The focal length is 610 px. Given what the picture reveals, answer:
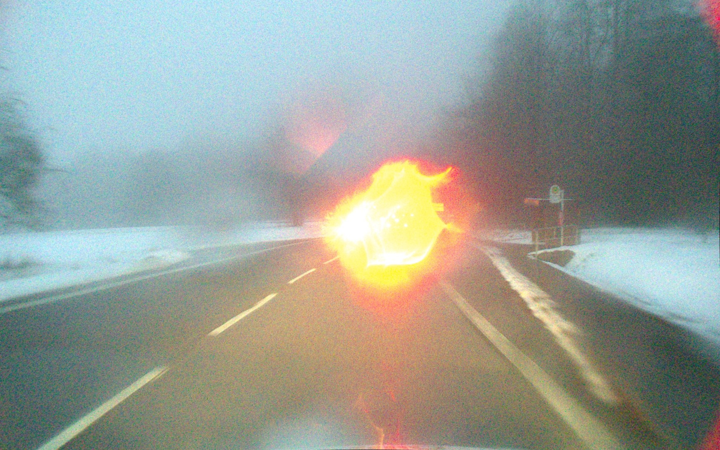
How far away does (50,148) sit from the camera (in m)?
19.2

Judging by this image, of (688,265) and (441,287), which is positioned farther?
(688,265)

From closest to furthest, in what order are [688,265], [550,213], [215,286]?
[215,286]
[688,265]
[550,213]

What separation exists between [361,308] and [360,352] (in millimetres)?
3212

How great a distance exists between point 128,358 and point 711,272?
43.9 ft

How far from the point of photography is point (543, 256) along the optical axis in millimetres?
25989

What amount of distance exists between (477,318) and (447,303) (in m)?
1.70

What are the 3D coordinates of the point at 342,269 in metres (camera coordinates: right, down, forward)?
(-0.68, 1.34, 17.62)

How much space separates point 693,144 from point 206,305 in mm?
28256

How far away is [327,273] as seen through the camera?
16.0 metres

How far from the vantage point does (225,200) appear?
3374cm

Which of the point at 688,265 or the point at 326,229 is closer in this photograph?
the point at 688,265

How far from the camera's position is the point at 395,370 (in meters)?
6.39

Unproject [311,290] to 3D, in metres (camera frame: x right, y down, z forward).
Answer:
(-1.15, 1.37, 12.71)

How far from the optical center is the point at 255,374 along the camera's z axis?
5.97m

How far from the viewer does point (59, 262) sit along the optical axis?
77.1 feet

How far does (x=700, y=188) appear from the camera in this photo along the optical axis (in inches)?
956

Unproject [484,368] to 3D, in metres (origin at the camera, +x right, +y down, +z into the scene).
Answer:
(1.26, 1.49, 6.44)

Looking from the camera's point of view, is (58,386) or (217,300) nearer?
(58,386)

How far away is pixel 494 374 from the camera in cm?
617

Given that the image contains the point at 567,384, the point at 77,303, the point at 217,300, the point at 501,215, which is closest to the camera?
the point at 567,384

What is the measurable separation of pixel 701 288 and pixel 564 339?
730 centimetres

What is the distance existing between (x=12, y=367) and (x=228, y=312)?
3797mm
